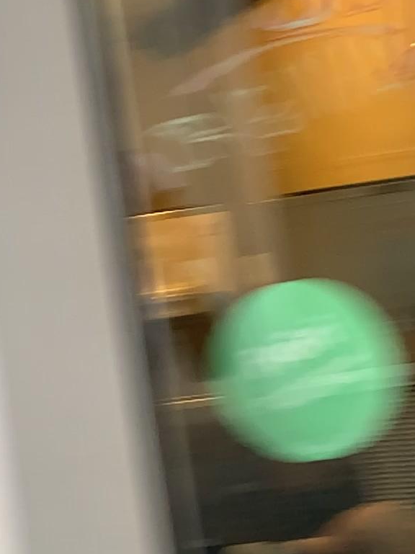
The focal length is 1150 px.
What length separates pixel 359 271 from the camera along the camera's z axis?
3837mm

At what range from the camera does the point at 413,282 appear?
3779 millimetres

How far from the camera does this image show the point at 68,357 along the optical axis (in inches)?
59.0

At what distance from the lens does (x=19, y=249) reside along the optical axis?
4.83 ft

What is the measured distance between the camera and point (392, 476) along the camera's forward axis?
3.84 m

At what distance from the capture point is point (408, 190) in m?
3.78

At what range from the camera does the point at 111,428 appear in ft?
5.05

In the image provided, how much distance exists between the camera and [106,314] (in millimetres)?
1612
